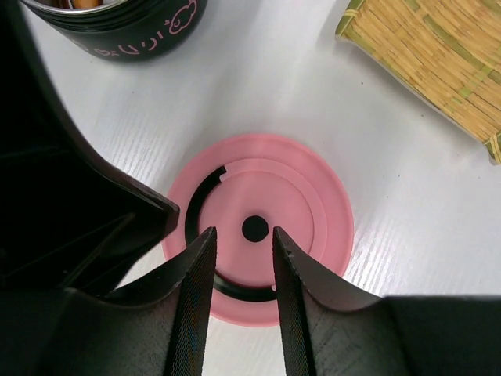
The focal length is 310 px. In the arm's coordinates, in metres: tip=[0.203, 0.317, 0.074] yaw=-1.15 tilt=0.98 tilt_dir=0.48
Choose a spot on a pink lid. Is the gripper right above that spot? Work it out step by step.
Pink lid: pixel (267, 182)
Where the gripper would land: (250, 229)
Offset right in the image ≈ 0.011 m
Offset up in the image ≈ 0.030 m
Image right, in the arm's axes = (cos(yaw), sin(yaw)) = (cos(-1.15), sin(-1.15)) = (0.408, -0.913)
Image up, in the arm's axes = (-sin(yaw), cos(yaw)) = (0.913, 0.408)
Move = offset right · image right + offset up · image up = 0.011 · (0.408, -0.913) + 0.030 · (0.913, 0.408) = (0.032, 0.002) m
Target = tip + move = (0.203, 0.317) + (0.032, 0.002) = (0.235, 0.319) m
Length of the move = √(0.032² + 0.002²) = 0.032 m
Lined up (within 0.02 m)? 0.032 ≥ 0.02, so no
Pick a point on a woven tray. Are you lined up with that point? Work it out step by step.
Woven tray: pixel (439, 45)
Where the gripper would land: (250, 229)
Offset right in the image ≈ 0.119 m
Offset up in the image ≈ 0.113 m
Image right, in the arm's axes = (cos(yaw), sin(yaw)) = (cos(-1.15), sin(-1.15)) = (0.408, -0.913)
Image up, in the arm's axes = (-sin(yaw), cos(yaw)) = (0.913, 0.408)
Move = offset right · image right + offset up · image up = 0.119 · (0.408, -0.913) + 0.113 · (0.913, 0.408) = (0.152, -0.063) m
Target = tip + move = (0.203, 0.317) + (0.152, -0.063) = (0.355, 0.254) m
Length of the move = √(0.152² + (-0.063)²) = 0.165 m
Lined up (within 0.02 m)? 0.165 ≥ 0.02, so no
